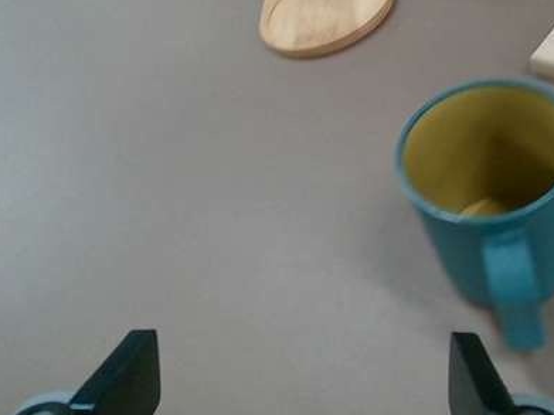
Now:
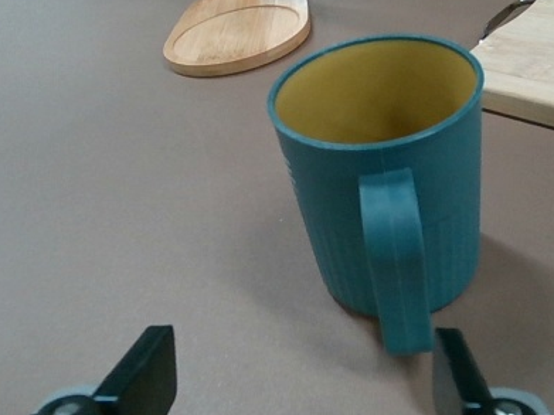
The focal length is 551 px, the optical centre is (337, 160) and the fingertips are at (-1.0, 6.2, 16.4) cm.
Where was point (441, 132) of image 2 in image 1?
[548, 202]
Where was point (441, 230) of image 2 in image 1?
[547, 255]
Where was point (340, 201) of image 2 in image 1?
[463, 246]
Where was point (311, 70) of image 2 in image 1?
[425, 123]
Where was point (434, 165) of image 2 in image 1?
[543, 219]
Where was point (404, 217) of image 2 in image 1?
[521, 273]
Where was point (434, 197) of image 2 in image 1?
[543, 237]
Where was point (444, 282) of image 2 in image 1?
[549, 279]
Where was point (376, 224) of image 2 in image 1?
[499, 280]
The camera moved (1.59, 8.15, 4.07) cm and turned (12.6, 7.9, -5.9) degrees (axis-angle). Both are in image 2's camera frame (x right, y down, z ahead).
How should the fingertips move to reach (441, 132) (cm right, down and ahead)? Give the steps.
Match in image 1: (548, 202)
Lens distortion: small
Without the rotation = (548, 202) rotated by (-12.6, -7.9, 5.9) degrees = (460, 342)
Shift in y = 342 - 132 = 210 px
Pixels from centre = 342 - 160 = 182 px
Depth = (focal length * move down - pixels from centre * move ahead) / shift = (551 * 8.15 - 182 * 4.07) / 210 = (4490.65 - 740.74) / 210 = 3749.91 / 210 = 17.9 cm
Right of the camera = (x - centre x) * depth / focal length = (441 - 337) * 17.9 / 551 = 3.4 cm
Down from the camera = (y - centre y) * depth / focal length = (132 - 160) * 17.9 / 551 = -0.9 cm
From the fingertips = (right, down, depth) - fingertips = (3.4, -0.9, 17.9) - (-1.0, 6.2, 16.4) = (4.4, -7.1, 1.5) cm
If I closed now, would that point be between the fingertips? no
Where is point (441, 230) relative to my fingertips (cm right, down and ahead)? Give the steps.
Match in image 1: (547, 255)
Lens distortion: small
Without the rotation = (547, 255) rotated by (-12.6, -7.9, 5.9) degrees = (457, 398)
Shift in y = 398 - 230 = 168 px
Pixels from centre = 398 - 160 = 238 px
Depth = (focal length * move down - pixels from centre * move ahead) / shift = (551 * 8.15 - 238 * 4.07) / 168 = (4490.65 - 968.66) / 168 = 3521.99 / 168 = 21.0 cm
Right of the camera = (x - centre x) * depth / focal length = (441 - 337) * 21.0 / 551 = 4.0 cm
Down from the camera = (y - centre y) * depth / focal length = (230 - 160) * 21.0 / 551 = 2.7 cm
From the fingertips = (right, down, depth) - fingertips = (4.0, 2.7, 21.0) - (-1.0, 6.2, 16.4) = (5.0, -3.5, 4.6) cm
If I closed now, would that point be between the fingertips? no
